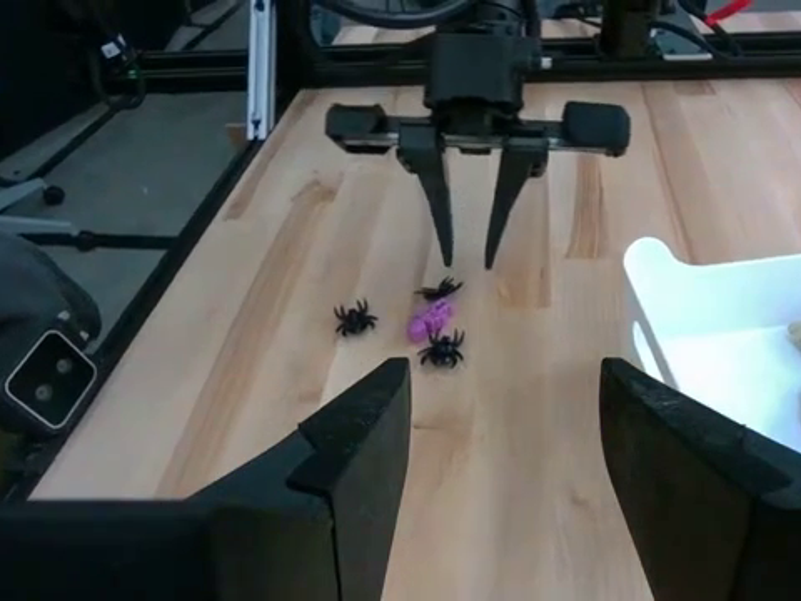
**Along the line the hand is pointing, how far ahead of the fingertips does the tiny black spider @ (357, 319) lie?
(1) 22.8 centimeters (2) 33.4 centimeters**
(1) 22.8 centimeters

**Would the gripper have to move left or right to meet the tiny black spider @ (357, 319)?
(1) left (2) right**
(1) left

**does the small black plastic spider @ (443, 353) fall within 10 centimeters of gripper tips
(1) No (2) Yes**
(1) No

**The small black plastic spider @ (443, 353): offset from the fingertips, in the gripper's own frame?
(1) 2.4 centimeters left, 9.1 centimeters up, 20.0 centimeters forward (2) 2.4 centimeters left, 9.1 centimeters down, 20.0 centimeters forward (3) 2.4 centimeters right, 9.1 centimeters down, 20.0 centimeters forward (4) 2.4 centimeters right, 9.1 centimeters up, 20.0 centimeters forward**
(2) 2.4 centimeters left, 9.1 centimeters down, 20.0 centimeters forward

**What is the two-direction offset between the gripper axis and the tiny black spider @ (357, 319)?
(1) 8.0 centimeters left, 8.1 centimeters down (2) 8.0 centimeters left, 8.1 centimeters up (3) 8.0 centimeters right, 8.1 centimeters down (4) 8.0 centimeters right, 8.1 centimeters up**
(1) 8.0 centimeters left, 8.1 centimeters down

